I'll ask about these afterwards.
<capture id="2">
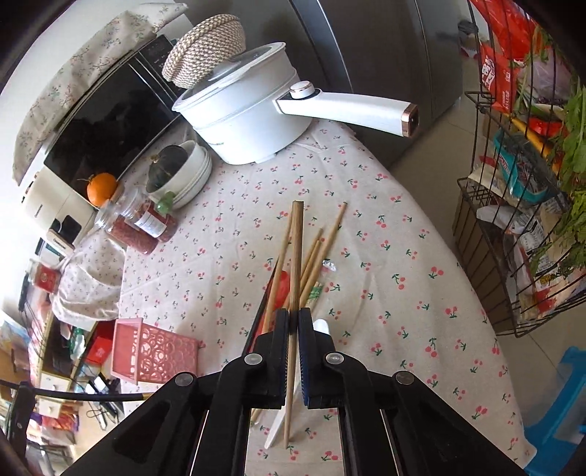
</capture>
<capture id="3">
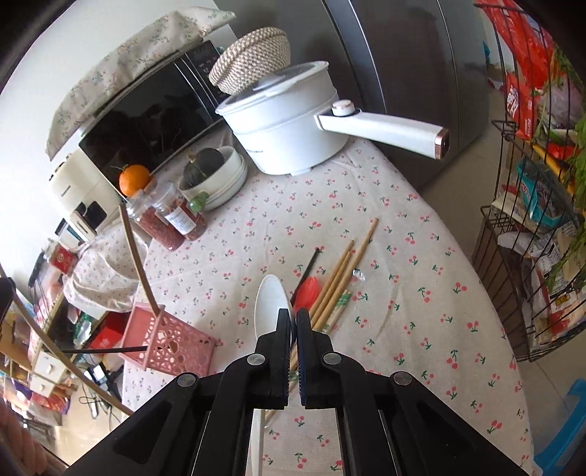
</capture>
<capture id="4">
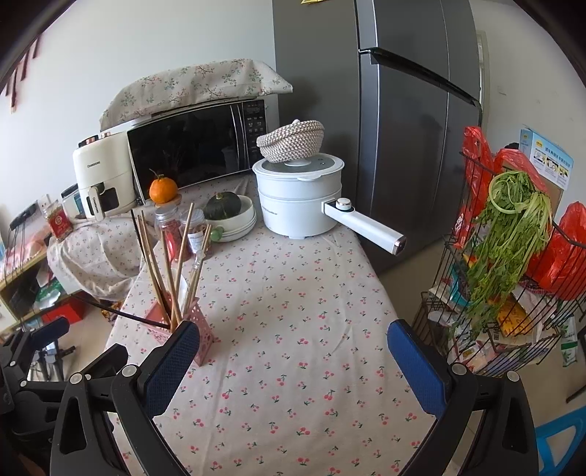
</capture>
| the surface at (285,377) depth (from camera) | 30.1cm. |
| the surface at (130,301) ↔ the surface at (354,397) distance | 50.1cm. |
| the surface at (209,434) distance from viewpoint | 22.3cm. |
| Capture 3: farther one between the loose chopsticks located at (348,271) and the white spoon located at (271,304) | The loose chopsticks. |
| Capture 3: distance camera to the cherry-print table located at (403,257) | 24.1cm. |
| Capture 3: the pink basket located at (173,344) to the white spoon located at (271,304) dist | 15.5cm. |
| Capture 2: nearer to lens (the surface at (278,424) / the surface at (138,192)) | The surface at (278,424). |
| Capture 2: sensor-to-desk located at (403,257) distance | 22.0cm. |
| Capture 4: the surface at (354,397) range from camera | 26.5cm. |
